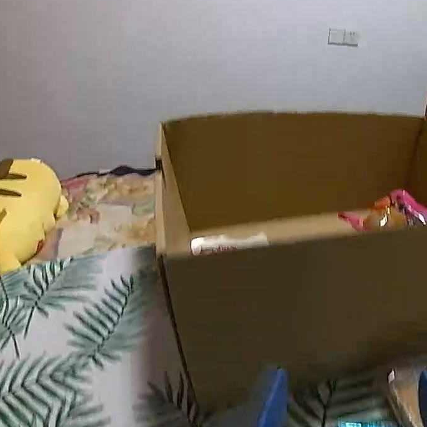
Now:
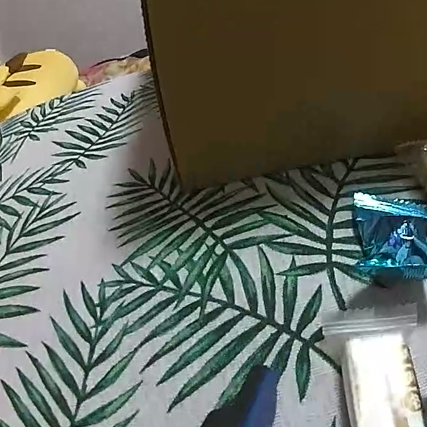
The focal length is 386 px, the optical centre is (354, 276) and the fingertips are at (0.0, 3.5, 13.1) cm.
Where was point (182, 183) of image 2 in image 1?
[197, 402]
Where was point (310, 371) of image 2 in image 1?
out of view
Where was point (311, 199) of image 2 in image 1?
[304, 423]
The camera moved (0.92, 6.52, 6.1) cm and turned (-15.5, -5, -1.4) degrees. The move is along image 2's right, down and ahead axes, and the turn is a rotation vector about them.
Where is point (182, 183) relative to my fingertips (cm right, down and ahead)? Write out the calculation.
In image 1: (197, 402)
Lens distortion: too large to triangulate
Estimated depth ~ 17.7 cm
Right of the camera ~ -8.7 cm
Down from the camera ~ -4.7 cm
Offset = (right, down, depth) - fingertips = (-8.7, -4.7, 17.7) - (0.0, 3.5, 13.1) = (-8.7, -8.2, 4.6) cm
Would closing now pinch that exact spot? no
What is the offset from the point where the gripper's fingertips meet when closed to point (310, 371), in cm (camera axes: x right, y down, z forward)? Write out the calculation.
In image 1: out of view, so can't triangulate
Estimated depth ~ 13.2 cm
Right of the camera = (x - centre x) * depth / focal length = (310 - 354) * 13.2 / 386 = -1.5 cm
Down from the camera = (y - centre y) * depth / focal length = (371 - 276) * 13.2 / 386 = 3.2 cm
Offset = (right, down, depth) - fingertips = (-1.5, 3.2, 13.2) - (0.0, 3.5, 13.1) = (-1.5, -0.3, 0.1) cm
Would closing now pinch that exact spot? yes
